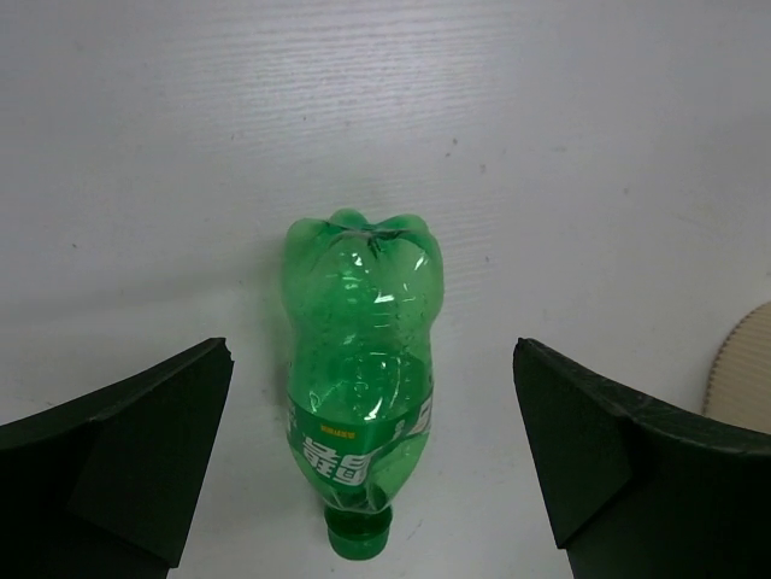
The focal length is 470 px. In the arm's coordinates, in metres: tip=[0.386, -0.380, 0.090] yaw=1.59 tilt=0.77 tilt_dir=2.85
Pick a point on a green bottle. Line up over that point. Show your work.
Green bottle: at (363, 282)
Where the gripper would land: (357, 333)
Error right in the picture ≈ 0.002 m
Error up in the picture ≈ 0.019 m
Picture right, in the arm's axes = (cos(yaw), sin(yaw)) = (cos(1.59), sin(1.59)) = (-0.019, 1.000)
Picture up, in the arm's axes = (-sin(yaw), cos(yaw)) = (-1.000, -0.019)
Move = error right × picture right + error up × picture up = 0.002 × (-0.019, 1.000) + 0.019 × (-1.000, -0.019) = (-0.019, 0.002) m
Goal = tip + move = (0.386, -0.380) + (-0.019, 0.002) = (0.367, -0.378) m
Length of the move = √((-0.019)² + 0.002²) = 0.019 m
Lined up before moving (within 0.02 m)? 0.019 < 0.02, so yes
